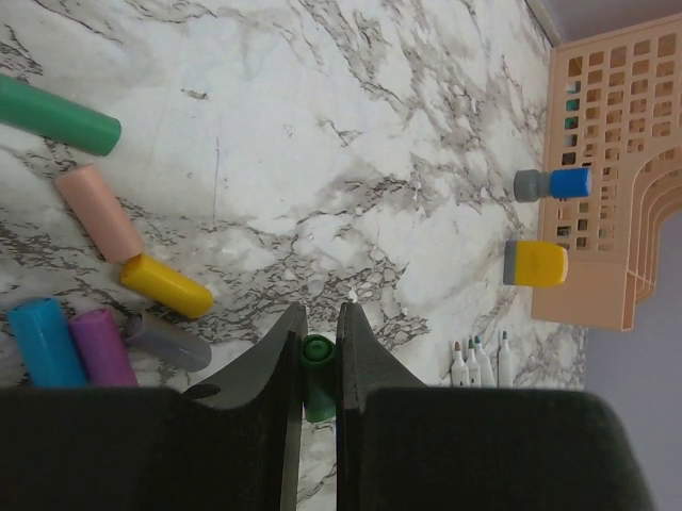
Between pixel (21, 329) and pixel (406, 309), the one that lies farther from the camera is pixel (406, 309).
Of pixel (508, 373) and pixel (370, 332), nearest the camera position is pixel (370, 332).
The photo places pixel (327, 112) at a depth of 21.1 cm.
